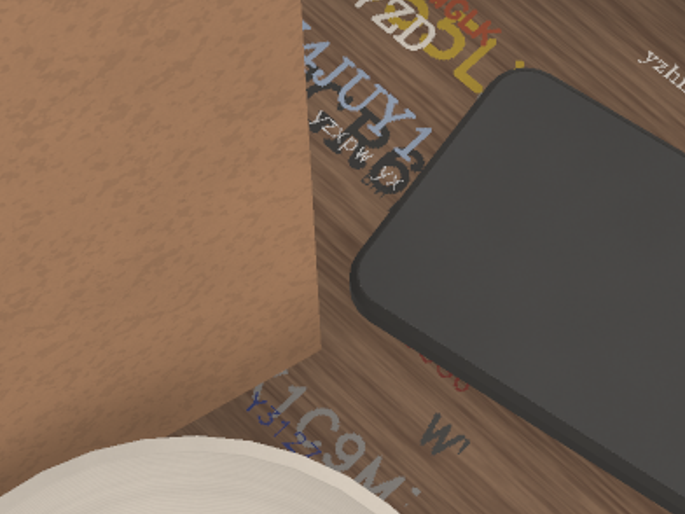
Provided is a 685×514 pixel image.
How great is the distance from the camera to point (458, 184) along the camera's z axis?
1.568 feet

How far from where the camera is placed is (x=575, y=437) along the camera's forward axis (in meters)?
0.45

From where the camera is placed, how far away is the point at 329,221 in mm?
484

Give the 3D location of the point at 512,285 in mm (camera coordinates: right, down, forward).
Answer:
(36, 6, 467)

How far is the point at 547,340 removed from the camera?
0.46 m

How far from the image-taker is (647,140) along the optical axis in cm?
48.2

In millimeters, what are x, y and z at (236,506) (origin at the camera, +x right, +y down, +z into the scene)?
(-21, 49, 431)

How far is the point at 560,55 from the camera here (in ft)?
1.65

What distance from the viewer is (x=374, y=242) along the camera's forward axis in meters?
0.47

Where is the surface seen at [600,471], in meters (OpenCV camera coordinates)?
(0.054, 0.045, 0.457)

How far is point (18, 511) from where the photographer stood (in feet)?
1.38

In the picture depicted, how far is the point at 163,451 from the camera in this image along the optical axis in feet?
1.39
